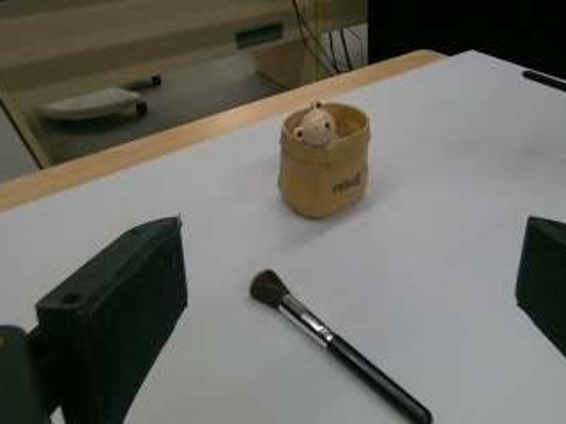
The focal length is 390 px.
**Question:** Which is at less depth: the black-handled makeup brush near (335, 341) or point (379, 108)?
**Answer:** The black-handled makeup brush near (335, 341).

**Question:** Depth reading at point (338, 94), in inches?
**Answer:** 23.2 in.

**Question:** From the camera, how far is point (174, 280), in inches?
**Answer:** 3.6 in.

